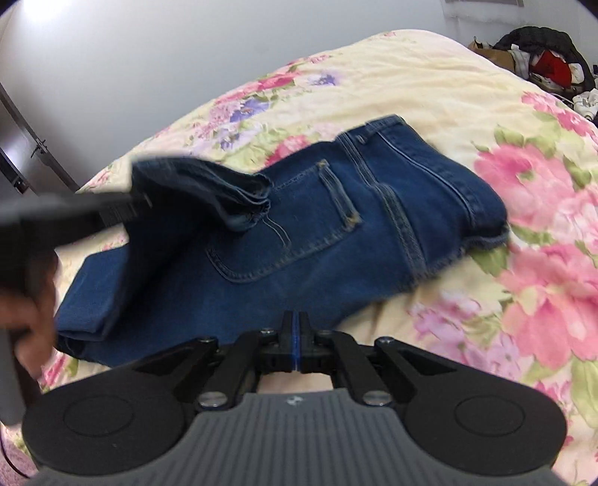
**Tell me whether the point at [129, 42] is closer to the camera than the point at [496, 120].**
nope

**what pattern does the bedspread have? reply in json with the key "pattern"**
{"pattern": "floral"}

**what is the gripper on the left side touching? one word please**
jeans

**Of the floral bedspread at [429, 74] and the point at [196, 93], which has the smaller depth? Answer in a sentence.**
The floral bedspread at [429, 74] sits closer.

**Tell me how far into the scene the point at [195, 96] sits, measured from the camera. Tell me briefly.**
Around 162.5cm.

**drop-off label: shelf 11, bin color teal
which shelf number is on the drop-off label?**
the label says shelf 11.

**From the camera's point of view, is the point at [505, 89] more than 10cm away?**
yep

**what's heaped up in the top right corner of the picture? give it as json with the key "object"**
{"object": "pile of clothes"}

